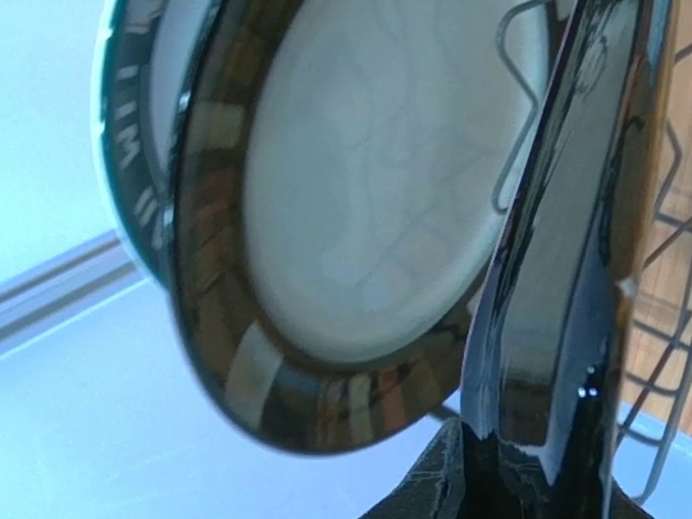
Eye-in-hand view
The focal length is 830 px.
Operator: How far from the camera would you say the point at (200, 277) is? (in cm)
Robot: Around 23.1 cm
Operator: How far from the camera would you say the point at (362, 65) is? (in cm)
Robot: Around 26.4 cm
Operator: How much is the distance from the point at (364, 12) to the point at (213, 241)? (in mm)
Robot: Around 82 mm
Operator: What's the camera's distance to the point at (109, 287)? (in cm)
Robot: Around 65.2 cm
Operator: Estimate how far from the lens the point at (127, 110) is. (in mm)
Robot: Around 280 mm
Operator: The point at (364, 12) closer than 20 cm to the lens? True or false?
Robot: False
